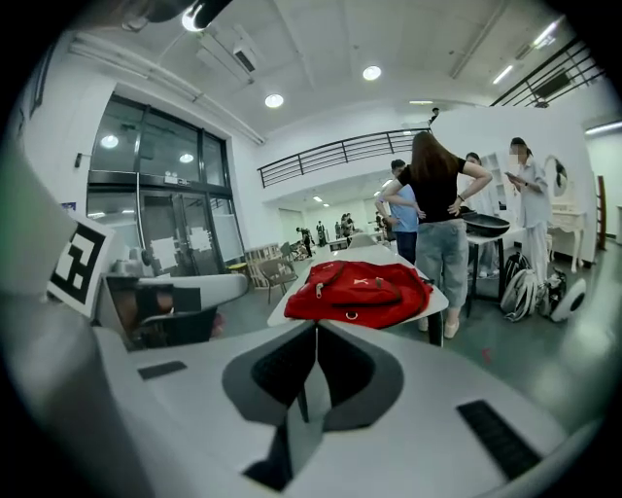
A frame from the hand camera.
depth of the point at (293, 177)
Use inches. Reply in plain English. From the viewpoint of this photo, the point at (293, 177) is 179.4 inches away.
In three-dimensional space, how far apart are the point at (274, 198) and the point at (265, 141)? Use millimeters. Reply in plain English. Between the point at (274, 198) and the point at (265, 141), the distance is 2293 millimeters.
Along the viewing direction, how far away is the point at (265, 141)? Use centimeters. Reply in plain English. The camera is separated from the point at (265, 141) by 457.5 centimeters.
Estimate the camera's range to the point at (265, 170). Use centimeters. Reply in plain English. The point at (265, 170) lies at roughly 475.0 centimeters from the camera.
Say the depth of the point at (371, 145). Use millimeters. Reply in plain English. Seen from the camera, the point at (371, 145) lies at a depth of 3905 millimeters.
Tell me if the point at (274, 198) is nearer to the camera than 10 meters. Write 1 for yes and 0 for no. 1
